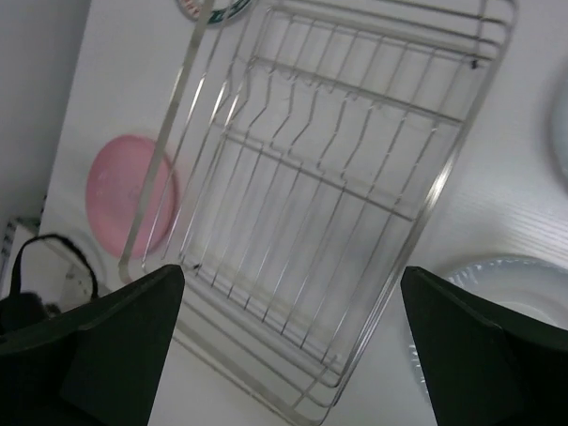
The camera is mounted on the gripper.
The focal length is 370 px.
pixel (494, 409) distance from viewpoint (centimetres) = 7.9
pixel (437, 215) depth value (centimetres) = 38.4
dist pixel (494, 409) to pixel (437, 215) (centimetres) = 32.8
